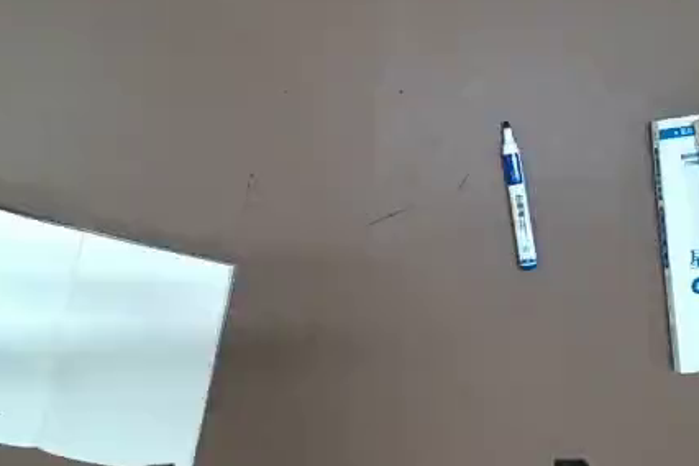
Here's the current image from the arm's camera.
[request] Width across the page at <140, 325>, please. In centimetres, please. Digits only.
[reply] 13.9
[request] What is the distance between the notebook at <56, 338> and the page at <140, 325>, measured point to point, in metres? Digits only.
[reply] 0.077
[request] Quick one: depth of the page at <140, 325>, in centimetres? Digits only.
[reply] 57.8
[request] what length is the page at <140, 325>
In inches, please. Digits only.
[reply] 8.1
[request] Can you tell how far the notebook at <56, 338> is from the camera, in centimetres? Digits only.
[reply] 57.6
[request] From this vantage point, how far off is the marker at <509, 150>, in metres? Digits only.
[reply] 0.576
